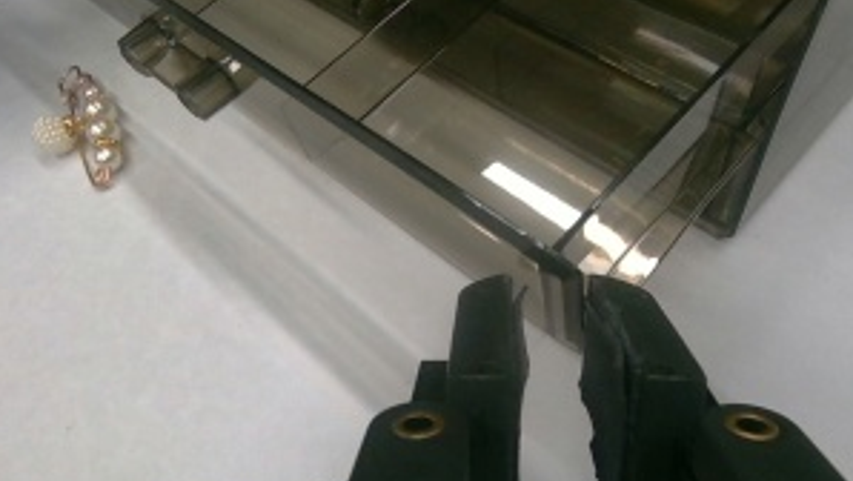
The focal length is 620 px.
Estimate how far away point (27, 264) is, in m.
0.179
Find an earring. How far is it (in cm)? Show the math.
Pixel: (84, 130)
Edges: (71, 150), (110, 98)
Size in pixels = sqrt((110 - 71)^2 + (150 - 98)^2) = 65 px
Real size ≈ 2.1 cm
Depth = focal length * real size / size in pixels = 620 * 2.1 / 65 = 20.0 cm
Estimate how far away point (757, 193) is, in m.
0.155
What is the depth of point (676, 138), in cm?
10.8
